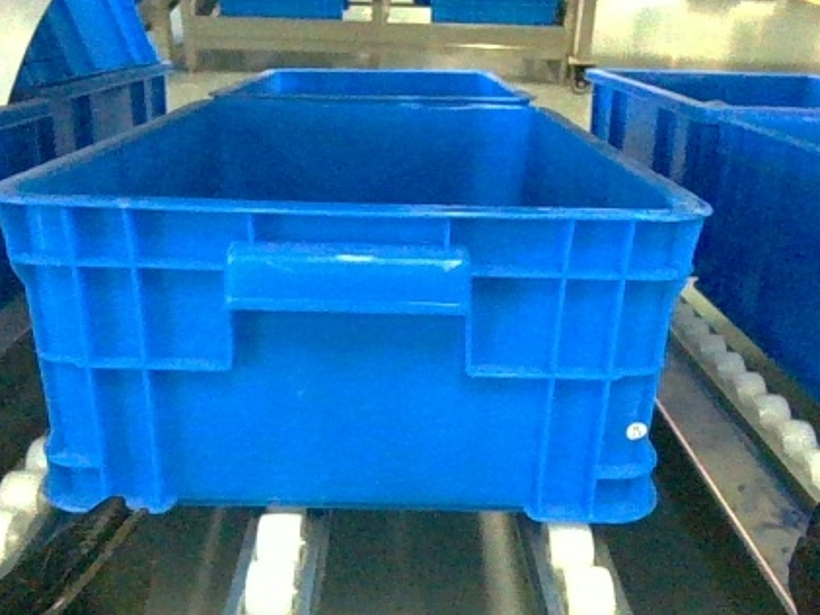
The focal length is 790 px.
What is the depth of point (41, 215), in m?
0.326
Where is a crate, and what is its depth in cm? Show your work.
Pixel: (353, 382)
Opposite edges: (23, 285), (674, 301)
Size in pixels = √((674 - 23)² + (301 - 285)²) = 651 px
True size ≈ 28.6 cm
Depth = focal length · true size / size in pixels = 790 · 28.6 / 651 = 34.7 cm
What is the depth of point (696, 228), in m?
0.334
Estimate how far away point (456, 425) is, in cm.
36.9
